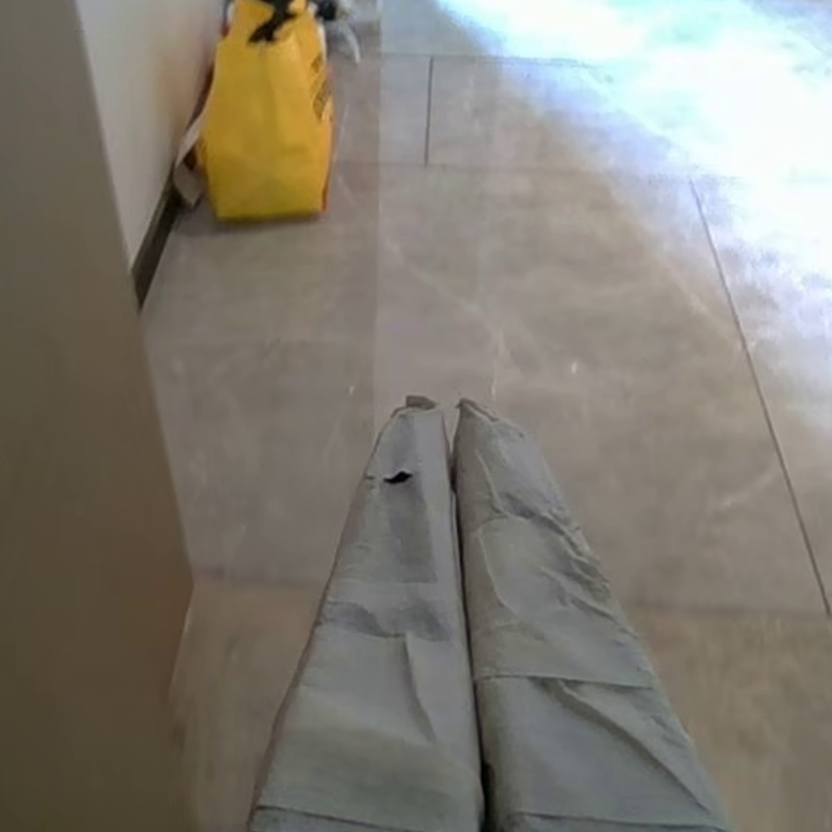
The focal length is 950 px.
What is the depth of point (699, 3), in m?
1.986
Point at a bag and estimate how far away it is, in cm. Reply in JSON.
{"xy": [268, 103], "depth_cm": 124.8}
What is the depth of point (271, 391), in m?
1.138
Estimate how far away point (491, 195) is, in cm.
145.3
